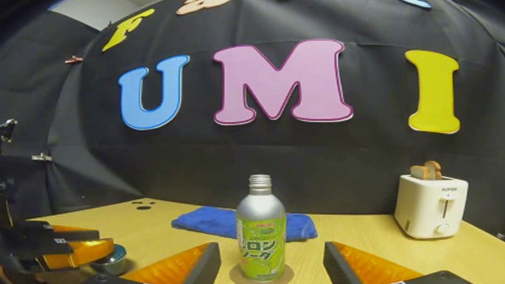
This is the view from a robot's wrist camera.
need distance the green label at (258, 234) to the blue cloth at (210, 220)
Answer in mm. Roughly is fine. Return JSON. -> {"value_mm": 309}
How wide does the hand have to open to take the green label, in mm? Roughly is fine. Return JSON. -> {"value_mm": 58}
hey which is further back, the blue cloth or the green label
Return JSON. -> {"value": "blue cloth"}
